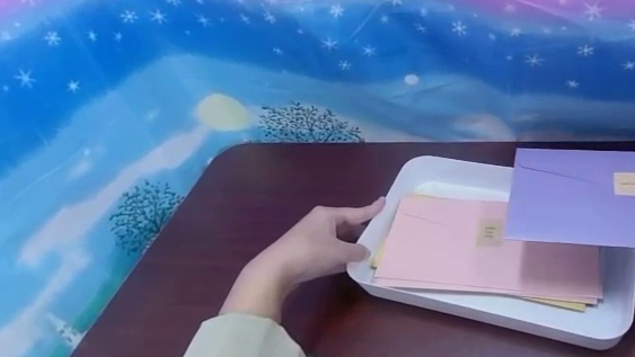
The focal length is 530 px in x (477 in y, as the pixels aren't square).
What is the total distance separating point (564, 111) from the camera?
21.60 inches

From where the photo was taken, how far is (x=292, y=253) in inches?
19.39

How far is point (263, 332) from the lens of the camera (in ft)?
1.442

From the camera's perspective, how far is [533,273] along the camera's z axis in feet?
1.638

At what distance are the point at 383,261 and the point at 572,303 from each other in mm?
191

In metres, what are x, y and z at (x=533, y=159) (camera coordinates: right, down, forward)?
(0.199, -0.016, 0.472)

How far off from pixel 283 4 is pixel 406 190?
0.852 ft

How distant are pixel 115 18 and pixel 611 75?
540 mm

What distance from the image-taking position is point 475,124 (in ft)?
2.086

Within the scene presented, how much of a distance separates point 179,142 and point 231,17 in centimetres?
21.5

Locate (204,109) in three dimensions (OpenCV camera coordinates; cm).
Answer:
(-14.5, -10.4, 75.5)

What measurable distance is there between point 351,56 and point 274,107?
6.75 inches

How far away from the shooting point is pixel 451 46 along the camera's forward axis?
539 mm

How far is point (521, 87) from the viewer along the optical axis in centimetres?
53.2

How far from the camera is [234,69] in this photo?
68.9cm

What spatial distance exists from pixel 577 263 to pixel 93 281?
496 millimetres

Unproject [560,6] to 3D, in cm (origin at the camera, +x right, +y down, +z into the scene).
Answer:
(20.9, -16.7, 41.9)

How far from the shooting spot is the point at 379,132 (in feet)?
2.301
